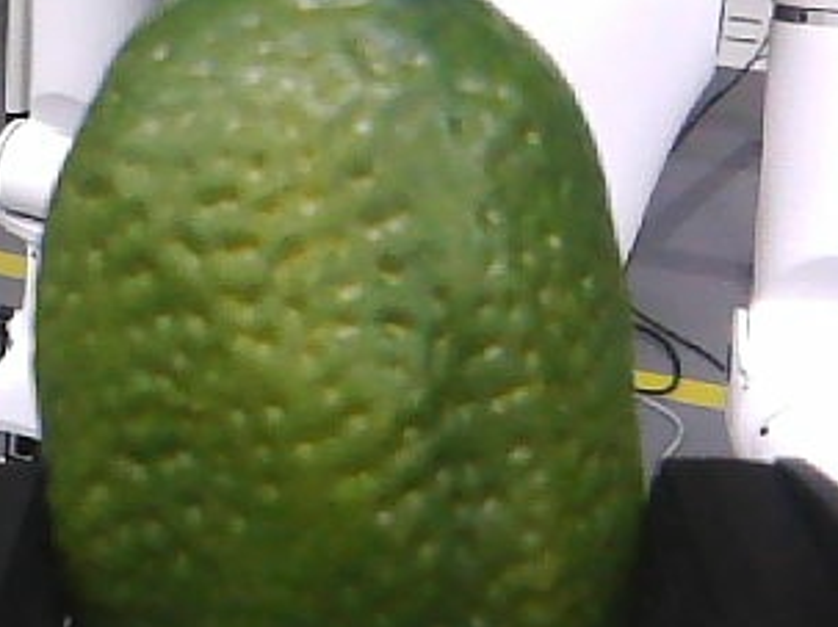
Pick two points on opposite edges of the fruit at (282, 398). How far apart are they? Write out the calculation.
True size: about 5.0 cm
Endpoints: (45, 424), (628, 362)
Size in pixels = sqrt((628 - 45)^2 + (424 - 362)^2) = 586 px
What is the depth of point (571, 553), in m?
0.110
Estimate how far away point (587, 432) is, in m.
0.111
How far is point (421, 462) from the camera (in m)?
0.104
